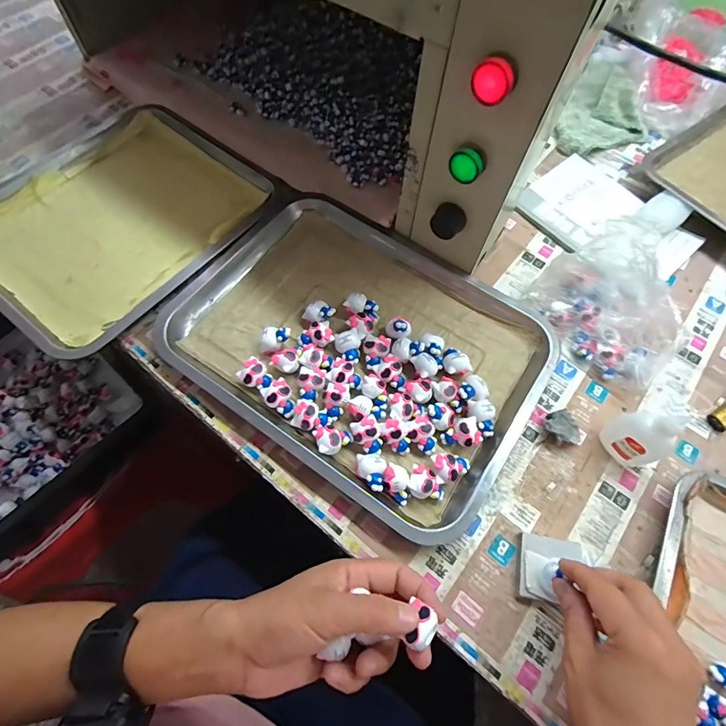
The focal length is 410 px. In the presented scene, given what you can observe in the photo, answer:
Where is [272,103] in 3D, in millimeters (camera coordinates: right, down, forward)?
(-121, -347, 547)

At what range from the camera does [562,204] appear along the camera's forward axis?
51.1 centimetres

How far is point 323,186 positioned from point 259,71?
0.224 metres

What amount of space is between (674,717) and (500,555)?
13.8cm

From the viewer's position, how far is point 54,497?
0.516m

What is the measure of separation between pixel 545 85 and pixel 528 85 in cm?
1.1

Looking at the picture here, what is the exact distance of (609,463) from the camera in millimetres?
385

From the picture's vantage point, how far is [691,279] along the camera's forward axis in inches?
18.80

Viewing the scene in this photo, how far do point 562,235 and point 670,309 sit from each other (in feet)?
0.482

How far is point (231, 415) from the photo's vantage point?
1.257ft

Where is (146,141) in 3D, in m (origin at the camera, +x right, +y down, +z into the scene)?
(-0.281, -0.287, 0.529)

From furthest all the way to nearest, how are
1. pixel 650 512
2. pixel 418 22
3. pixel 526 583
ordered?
pixel 650 512 → pixel 526 583 → pixel 418 22

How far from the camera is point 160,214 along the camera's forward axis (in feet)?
1.581

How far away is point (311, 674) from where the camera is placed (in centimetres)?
27.2

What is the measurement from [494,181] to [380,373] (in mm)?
194

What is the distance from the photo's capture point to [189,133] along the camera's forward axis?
528mm

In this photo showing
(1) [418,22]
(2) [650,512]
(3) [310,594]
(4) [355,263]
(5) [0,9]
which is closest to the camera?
(3) [310,594]

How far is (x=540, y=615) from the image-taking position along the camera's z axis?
0.329m

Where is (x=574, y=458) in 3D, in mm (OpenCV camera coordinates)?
(199, 90, 386)

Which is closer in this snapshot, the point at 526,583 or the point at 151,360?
the point at 526,583

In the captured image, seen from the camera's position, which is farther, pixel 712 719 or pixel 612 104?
pixel 612 104

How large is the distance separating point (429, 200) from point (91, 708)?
0.464 m

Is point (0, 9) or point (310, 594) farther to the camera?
point (0, 9)
